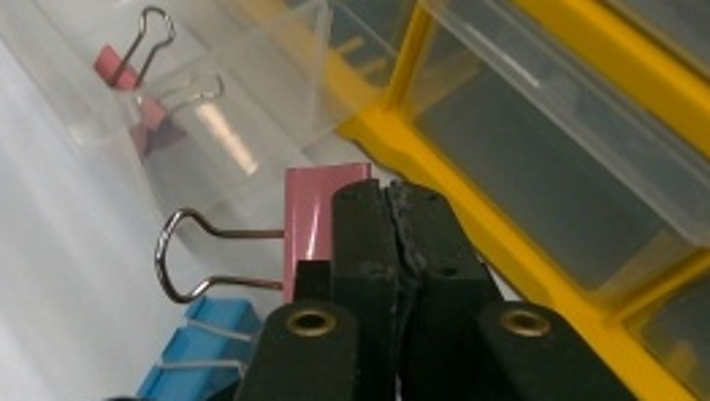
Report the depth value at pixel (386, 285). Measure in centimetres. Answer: 7.7 centimetres.
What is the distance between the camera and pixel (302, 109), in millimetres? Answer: 212 millimetres.
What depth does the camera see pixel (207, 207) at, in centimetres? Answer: 24.1 centimetres.
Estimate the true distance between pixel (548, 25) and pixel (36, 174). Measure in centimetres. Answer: 20.1 centimetres.
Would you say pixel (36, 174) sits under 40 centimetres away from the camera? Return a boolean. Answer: True
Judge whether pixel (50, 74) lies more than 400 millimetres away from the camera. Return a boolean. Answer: False
